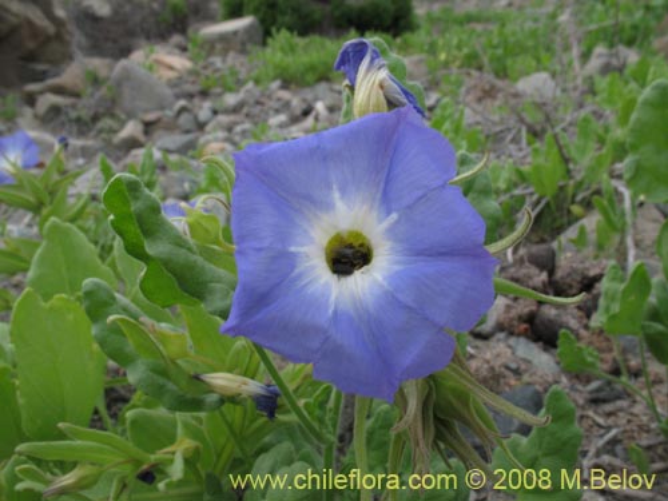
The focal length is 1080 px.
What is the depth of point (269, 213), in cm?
17.0
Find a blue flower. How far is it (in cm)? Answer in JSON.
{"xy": [358, 251], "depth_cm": 17.7}
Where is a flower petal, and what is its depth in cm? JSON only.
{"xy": [381, 346], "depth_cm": 16.6}
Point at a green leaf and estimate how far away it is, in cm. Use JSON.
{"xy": [55, 364], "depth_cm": 22.4}
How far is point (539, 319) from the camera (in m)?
0.322
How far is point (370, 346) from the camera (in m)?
0.166
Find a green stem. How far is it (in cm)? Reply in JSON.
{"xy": [290, 397], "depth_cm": 19.7}
